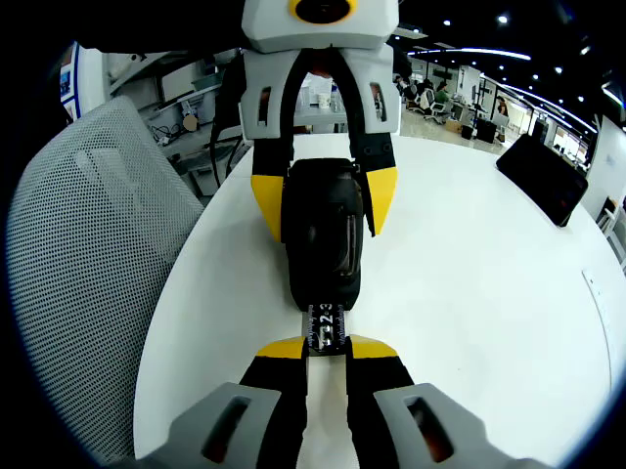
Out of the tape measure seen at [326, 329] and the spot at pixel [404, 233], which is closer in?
Closer: the tape measure seen at [326, 329]
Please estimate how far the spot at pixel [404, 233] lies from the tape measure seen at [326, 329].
Just about 12.9 centimetres.
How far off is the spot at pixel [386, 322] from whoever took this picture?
Roughly 13.2 centimetres from the viewpoint.
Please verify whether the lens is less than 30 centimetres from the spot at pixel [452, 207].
Yes.
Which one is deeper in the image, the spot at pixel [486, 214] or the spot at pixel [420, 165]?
That's the spot at pixel [420, 165].
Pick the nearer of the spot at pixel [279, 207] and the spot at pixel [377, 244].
Going with the spot at pixel [279, 207].
